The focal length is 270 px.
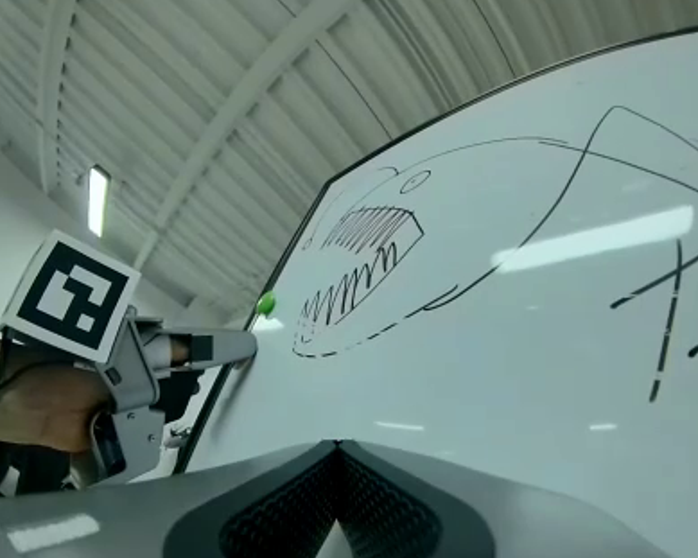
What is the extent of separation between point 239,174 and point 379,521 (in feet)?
7.275

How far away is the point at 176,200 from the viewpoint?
214.5 cm

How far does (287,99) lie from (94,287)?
1.720m

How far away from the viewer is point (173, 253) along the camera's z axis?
9.473 feet

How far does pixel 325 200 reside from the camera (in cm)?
43.2

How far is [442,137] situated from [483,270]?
0.240m

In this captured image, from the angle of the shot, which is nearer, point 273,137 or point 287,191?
point 273,137

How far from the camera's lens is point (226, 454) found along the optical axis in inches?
6.65

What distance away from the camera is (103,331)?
0.119 meters

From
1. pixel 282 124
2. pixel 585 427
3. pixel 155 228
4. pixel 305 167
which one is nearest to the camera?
pixel 585 427

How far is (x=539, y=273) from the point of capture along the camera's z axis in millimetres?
118

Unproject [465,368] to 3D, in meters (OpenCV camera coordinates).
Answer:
(0.052, 0.039, 0.111)

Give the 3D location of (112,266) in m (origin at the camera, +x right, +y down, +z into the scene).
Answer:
(-0.146, -0.012, 0.136)

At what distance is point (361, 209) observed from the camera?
31.1cm

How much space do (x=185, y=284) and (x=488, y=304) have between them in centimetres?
401.1

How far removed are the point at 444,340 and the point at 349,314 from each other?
7.9cm

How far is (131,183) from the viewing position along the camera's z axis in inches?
85.43

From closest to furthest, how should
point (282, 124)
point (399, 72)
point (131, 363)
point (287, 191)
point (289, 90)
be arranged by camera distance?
1. point (131, 363)
2. point (399, 72)
3. point (289, 90)
4. point (282, 124)
5. point (287, 191)

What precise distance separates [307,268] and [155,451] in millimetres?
221

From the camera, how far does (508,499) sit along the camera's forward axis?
0.179 feet

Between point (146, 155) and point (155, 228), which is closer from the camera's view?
point (146, 155)

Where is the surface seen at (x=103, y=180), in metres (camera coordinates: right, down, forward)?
(-1.973, -0.860, 1.703)

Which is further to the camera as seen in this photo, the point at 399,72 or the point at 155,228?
the point at 155,228
